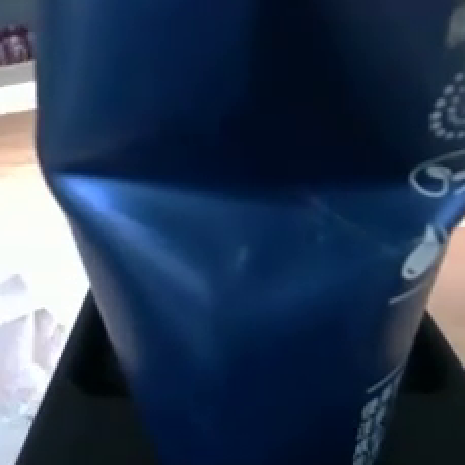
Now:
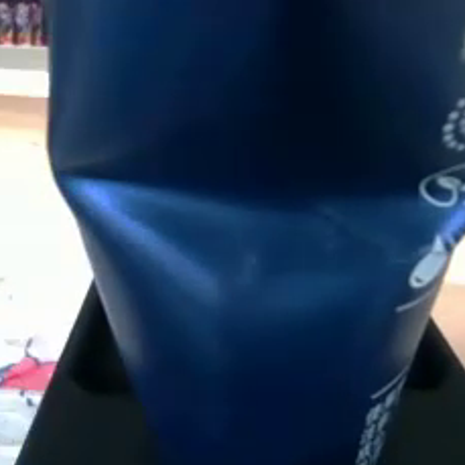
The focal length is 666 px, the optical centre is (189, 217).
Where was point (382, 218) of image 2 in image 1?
on the gripper
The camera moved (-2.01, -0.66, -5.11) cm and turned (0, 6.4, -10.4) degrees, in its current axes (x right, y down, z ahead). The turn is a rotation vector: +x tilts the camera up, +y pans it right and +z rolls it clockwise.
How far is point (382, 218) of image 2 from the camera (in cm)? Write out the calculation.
Same point in image 1: it moves with the camera, so can't triangulate
Estimated depth ~ 5.2 cm
